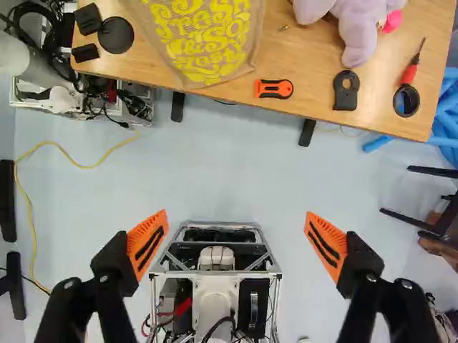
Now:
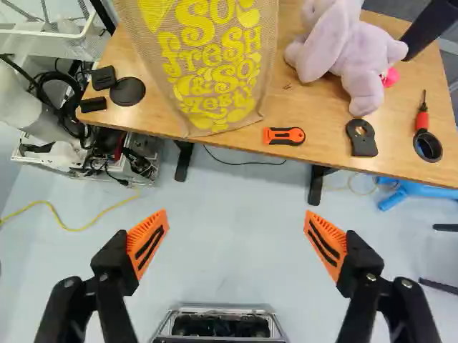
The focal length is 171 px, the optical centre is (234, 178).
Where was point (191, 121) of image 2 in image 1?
[185, 76]
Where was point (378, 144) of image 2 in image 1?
[360, 98]
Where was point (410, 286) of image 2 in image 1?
on the gripper
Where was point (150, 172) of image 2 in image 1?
[146, 112]
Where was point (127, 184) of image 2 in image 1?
[127, 126]
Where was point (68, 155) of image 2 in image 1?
[66, 100]
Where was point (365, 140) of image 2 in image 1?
[348, 94]
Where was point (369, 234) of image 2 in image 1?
[348, 172]
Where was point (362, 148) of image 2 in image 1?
[343, 103]
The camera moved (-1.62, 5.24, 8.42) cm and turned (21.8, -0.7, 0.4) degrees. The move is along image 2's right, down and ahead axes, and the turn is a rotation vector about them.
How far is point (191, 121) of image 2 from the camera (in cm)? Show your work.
In image 1: (185, 76)
Lens distortion: small
Corrected for the turn = (185, 76) rotated by (-21.8, 0.7, -0.4) degrees = (193, 151)
Shift in y = 151 - 121 = 30 px
Pixels from centre = 151 - 178 = -27 px
Depth = (focal length * move down - pixels from centre * move ahead) / shift = (171 * 5.24 - (-27) * 8.42) / 30 = (896.04 - (-227.34)) / 30 = 1123.38 / 30 = 37.4 cm
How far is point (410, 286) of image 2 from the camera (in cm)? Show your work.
In image 1: it moves with the camera, so can't triangulate
Depth: about 9.5 cm
